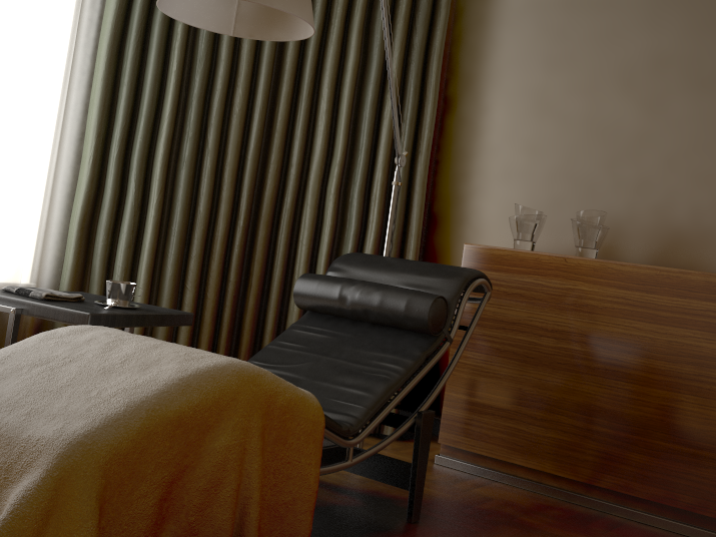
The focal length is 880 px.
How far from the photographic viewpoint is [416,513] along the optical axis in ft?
9.18

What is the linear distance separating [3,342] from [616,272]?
2.43 m

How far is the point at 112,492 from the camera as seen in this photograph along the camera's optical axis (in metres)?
1.80

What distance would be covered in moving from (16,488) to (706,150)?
2.85 m

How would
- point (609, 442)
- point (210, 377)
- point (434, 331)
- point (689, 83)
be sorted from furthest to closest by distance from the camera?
1. point (689, 83)
2. point (609, 442)
3. point (434, 331)
4. point (210, 377)

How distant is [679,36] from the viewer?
358 cm

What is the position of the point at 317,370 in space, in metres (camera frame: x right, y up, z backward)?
(-0.13, -0.32, -2.83)

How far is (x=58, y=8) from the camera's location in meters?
3.62

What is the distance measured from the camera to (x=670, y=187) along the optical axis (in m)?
3.57

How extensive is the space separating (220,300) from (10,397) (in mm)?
2021

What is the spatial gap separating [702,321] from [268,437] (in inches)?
65.8

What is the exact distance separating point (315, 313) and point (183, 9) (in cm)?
115

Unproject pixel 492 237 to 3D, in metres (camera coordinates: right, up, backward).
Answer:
(0.61, 0.14, -4.02)

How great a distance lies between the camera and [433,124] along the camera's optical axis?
3.99 m

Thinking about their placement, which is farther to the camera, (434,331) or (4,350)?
(434,331)

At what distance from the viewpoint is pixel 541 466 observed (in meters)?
3.37

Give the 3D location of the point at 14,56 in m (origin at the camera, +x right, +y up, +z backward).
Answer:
(-1.38, 0.85, -3.52)

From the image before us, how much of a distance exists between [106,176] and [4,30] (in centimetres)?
71

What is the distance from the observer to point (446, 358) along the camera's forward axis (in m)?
4.12

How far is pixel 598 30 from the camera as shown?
378cm

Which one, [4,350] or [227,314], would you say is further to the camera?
[227,314]

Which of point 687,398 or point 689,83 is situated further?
point 689,83

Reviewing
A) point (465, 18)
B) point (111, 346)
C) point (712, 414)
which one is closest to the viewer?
point (111, 346)
